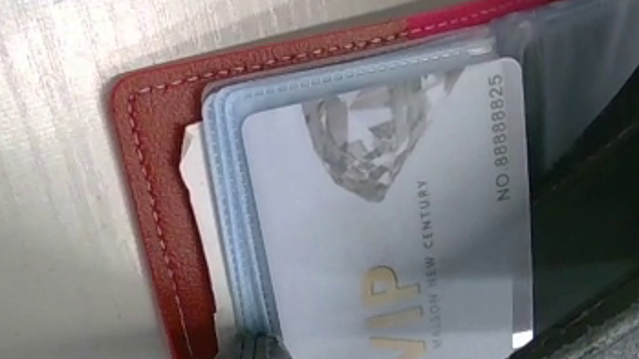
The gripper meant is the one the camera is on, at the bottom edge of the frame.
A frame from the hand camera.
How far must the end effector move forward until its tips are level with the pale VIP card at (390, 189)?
It's 2.3 cm.
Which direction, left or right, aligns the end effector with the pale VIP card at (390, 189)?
Looks like right.
